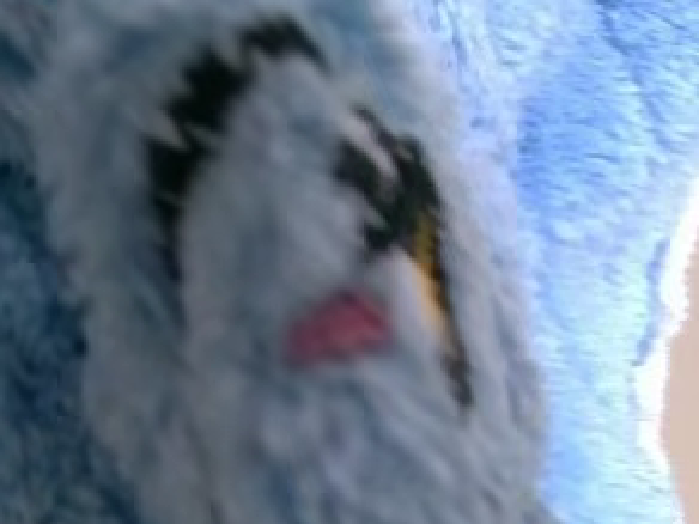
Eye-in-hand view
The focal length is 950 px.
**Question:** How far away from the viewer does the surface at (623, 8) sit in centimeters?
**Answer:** 11 centimeters.

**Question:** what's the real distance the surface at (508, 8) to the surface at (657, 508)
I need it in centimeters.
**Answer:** 5 centimeters.

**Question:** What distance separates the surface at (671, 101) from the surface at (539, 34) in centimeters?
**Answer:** 2 centimeters.

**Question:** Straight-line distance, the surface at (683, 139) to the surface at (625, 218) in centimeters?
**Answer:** 1 centimeter.

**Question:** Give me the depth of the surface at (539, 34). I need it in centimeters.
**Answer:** 10 centimeters.

